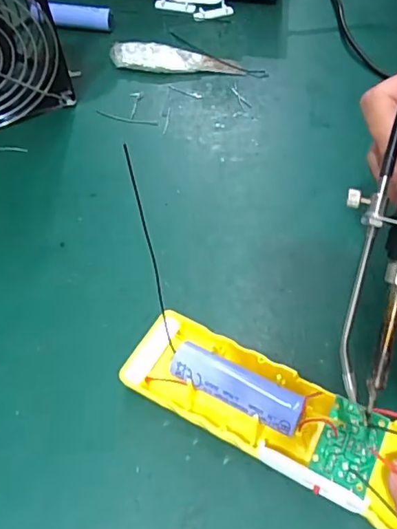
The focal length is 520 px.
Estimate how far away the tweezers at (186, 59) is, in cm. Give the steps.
Opposite edges: (110, 59), (264, 72)
True size parallel to the image plane ≈ 12.8 cm
Size in the image = √((264 − 110)² + (72 − 59)²) = 155 px
Depth = focal length × true size ÷ size in the image = 520 × 12.8 ÷ 155 = 42.9 cm
